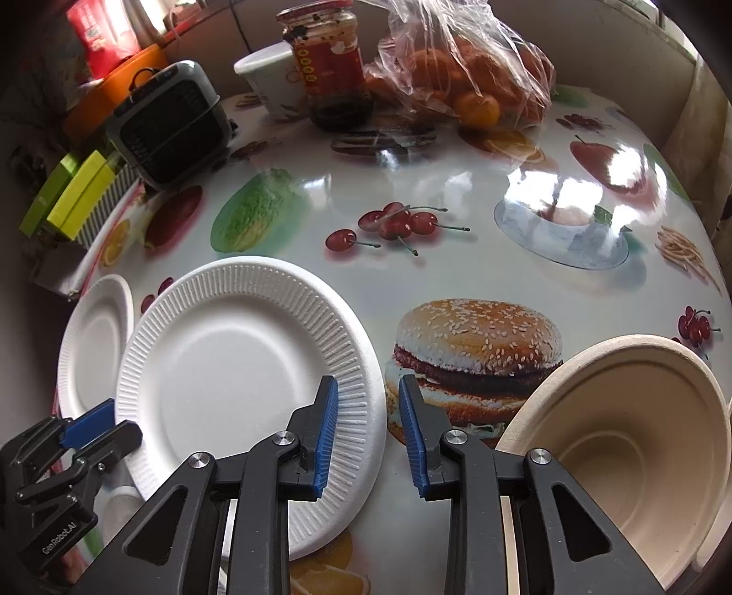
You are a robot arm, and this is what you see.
nearest pick (pixel (510, 477), pixel (287, 406)): pixel (510, 477)
the glossy printed tablecloth located at (458, 206) z-depth: 16.6 cm
depth reading for pixel (196, 162): 23.9 cm
